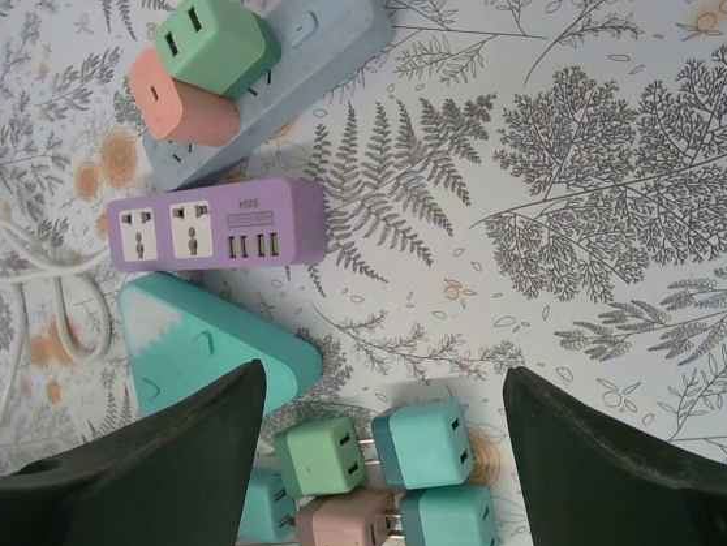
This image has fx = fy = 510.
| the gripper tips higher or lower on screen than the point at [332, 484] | higher |
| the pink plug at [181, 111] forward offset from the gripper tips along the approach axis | 6.1 inches |
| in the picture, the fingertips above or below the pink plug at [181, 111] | below |
